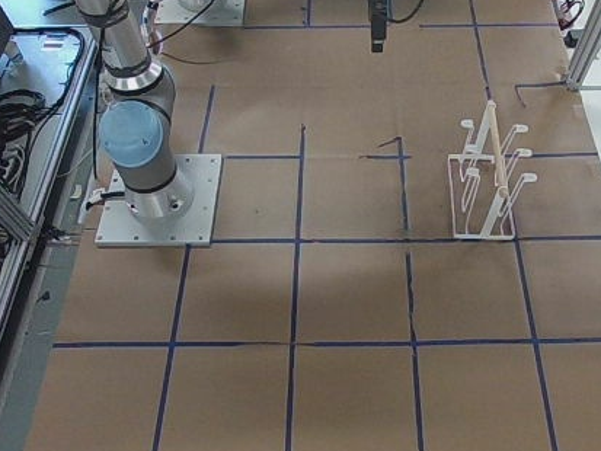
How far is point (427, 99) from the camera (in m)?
1.395
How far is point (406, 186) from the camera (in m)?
1.254
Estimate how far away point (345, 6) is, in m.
1.577
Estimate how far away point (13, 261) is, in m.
1.926
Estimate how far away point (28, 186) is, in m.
2.074
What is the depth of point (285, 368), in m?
1.035
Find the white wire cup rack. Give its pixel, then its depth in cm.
(486, 184), 123.7 cm
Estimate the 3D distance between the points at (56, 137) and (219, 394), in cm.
172.7
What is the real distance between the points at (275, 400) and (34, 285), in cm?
150.0
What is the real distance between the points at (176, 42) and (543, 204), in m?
1.056
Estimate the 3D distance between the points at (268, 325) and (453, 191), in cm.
52.0
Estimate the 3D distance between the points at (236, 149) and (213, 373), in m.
0.565
